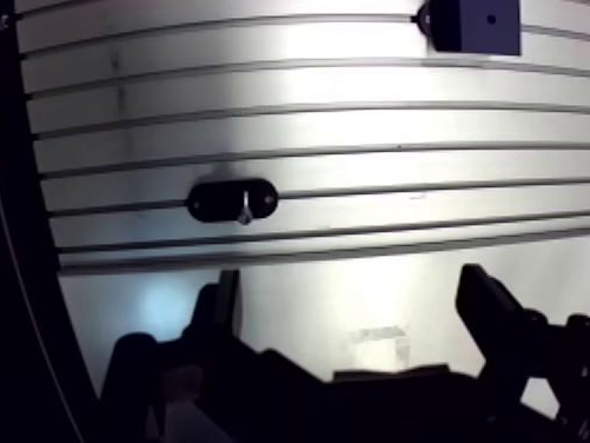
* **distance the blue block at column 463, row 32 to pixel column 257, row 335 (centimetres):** 44.0
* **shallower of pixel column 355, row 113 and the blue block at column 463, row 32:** blue block at column 463, row 32
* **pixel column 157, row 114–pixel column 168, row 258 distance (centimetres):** 17.6
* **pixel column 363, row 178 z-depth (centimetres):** 52.3
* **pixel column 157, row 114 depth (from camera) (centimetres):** 47.7
